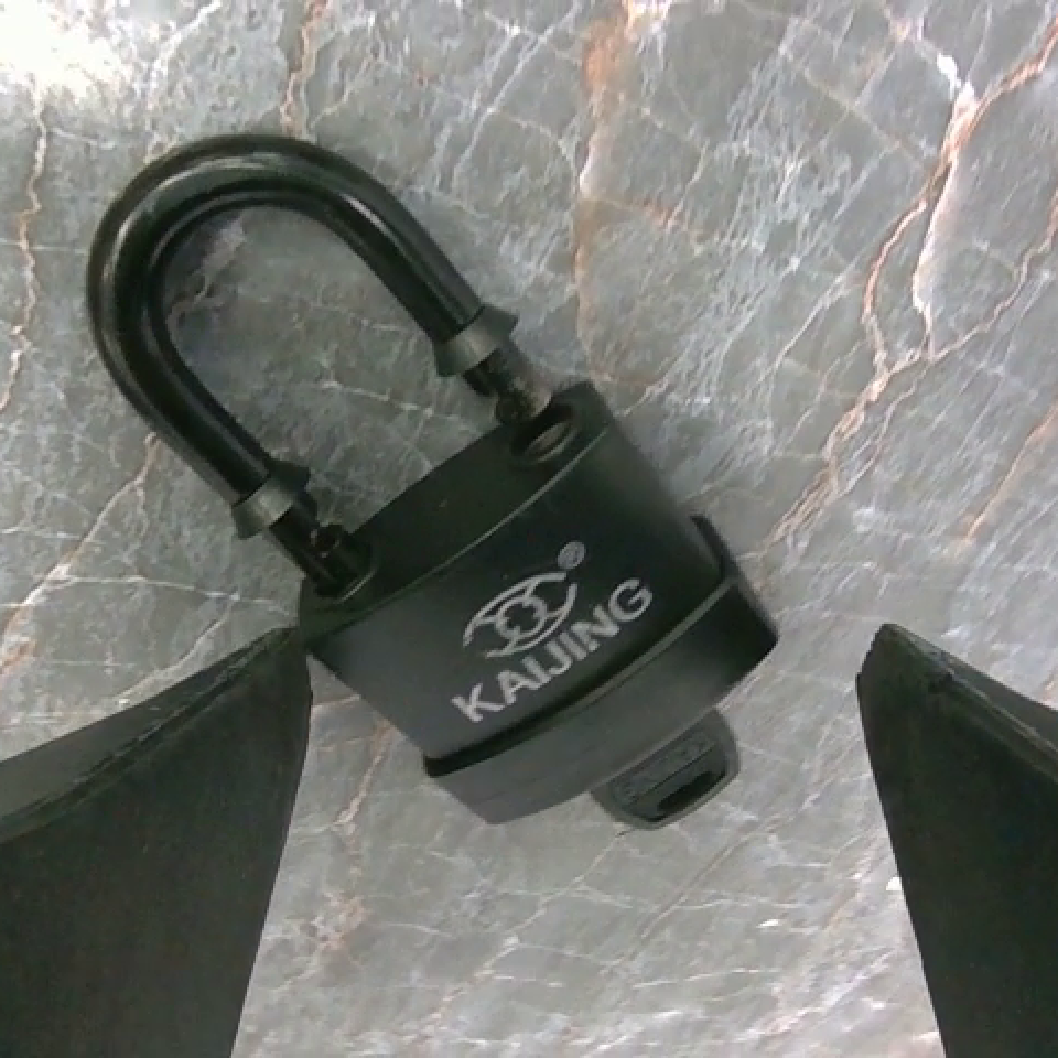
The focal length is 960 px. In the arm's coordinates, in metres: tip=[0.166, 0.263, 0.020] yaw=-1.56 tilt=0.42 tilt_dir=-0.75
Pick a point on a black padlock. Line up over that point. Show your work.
Black padlock: at (530, 611)
Where the gripper would land: (582, 639)
Gap right in the picture: about -0.011 m
Gap up in the picture: about 0.017 m
Picture right, in the arm's axes = (cos(yaw), sin(yaw)) = (cos(-1.56), sin(-1.56)) = (0.011, -1.000)
Picture up, in the arm's axes = (-sin(yaw), cos(yaw)) = (1.000, 0.011)
Move = gap right * picture right + gap up * picture up = -0.011 * (0.011, -1.000) + 0.017 * (1.000, 0.011) = (0.017, 0.011) m
Target = tip + move = (0.166, 0.263) + (0.017, 0.011) = (0.183, 0.274) m
Distance to move = sqrt(0.017^2 + 0.011^2) = 0.02025 m
Lined up before the move (within 0.02 m)? 0.02025 >= 0.02, so no
